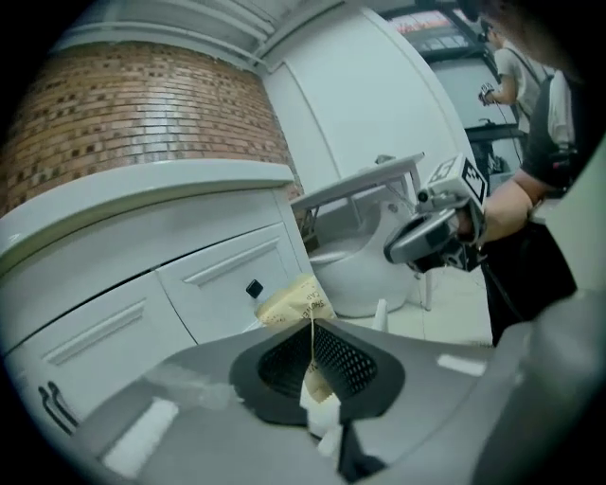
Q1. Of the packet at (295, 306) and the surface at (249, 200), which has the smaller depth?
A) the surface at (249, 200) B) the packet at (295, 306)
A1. B)

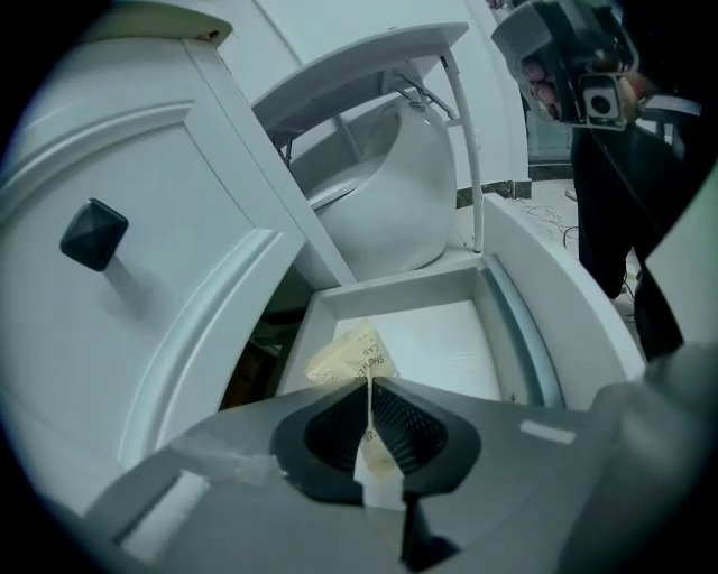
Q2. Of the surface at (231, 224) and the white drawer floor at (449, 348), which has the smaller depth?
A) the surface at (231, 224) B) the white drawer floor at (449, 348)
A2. A)

